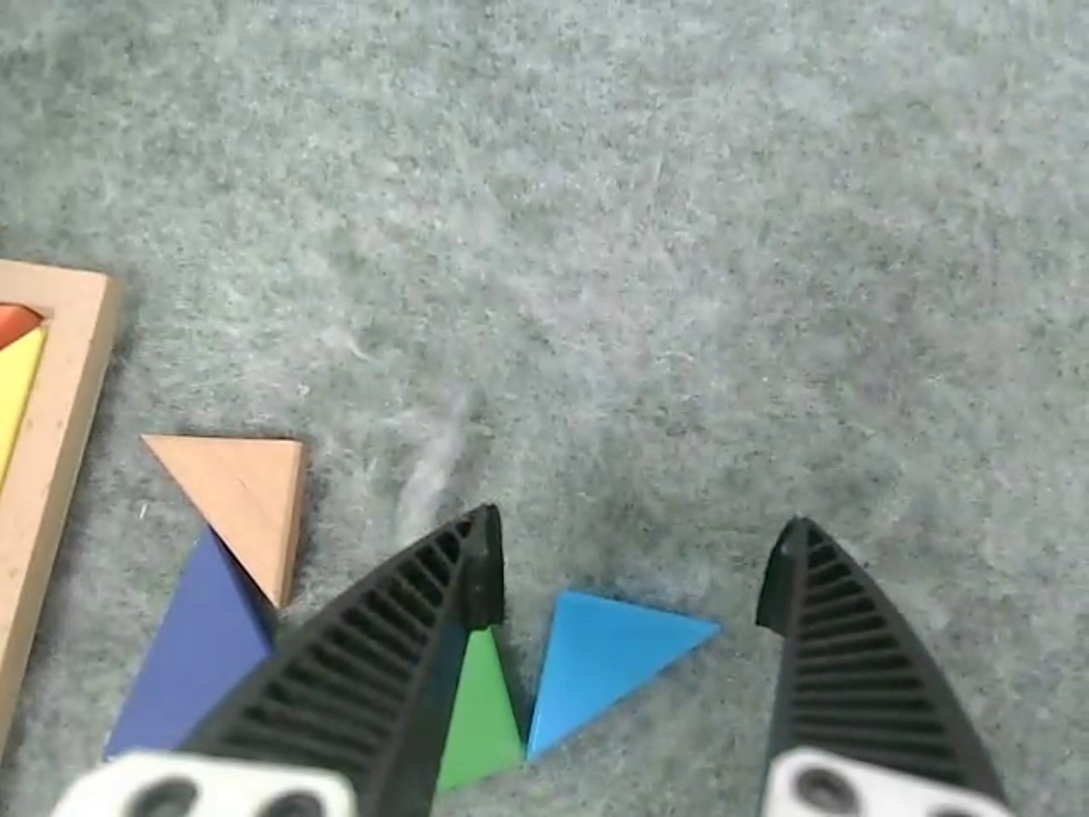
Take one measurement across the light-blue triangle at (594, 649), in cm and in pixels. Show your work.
Actual size ~ 2.4 cm
Edge pixels: (560, 599), (626, 694)
Apparent size = sqrt((626 - 560)**2 + (694 - 599)**2) = 116 px
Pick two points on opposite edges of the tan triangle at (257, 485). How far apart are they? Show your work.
Actual size ~ 2.6 cm
Edge pixels: (209, 524), (304, 450)
Apparent size = sqrt((304 - 209)**2 + (524 - 450)**2) = 120 px
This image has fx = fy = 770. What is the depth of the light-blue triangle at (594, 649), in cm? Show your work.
Distance from the camera = focal length * actual size / apparent size = 770 * 2.4 / 116 = 15.9 cm
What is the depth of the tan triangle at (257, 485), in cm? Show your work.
Distance from the camera = focal length * actual size / apparent size = 770 * 2.6 / 120 = 16.7 cm
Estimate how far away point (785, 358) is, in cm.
19.5
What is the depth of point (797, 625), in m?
0.102
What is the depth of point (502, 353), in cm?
19.2
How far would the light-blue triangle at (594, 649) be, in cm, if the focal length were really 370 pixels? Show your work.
Distance from the camera = focal length * actual size / apparent size = 370 * 2.4 / 116 = 7.7 cm
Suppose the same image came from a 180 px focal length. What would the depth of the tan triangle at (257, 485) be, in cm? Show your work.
Distance from the camera = focal length * actual size / apparent size = 180 * 2.6 / 120 = 3.9 cm
